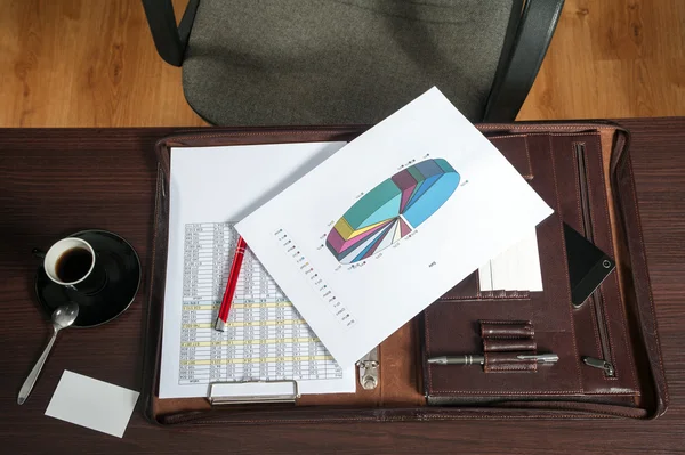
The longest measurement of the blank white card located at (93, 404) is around 0.09 m.
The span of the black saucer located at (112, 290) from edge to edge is 0.12 m.
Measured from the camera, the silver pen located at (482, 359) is 0.83 m away.
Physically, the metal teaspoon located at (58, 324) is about 0.13 m in length.
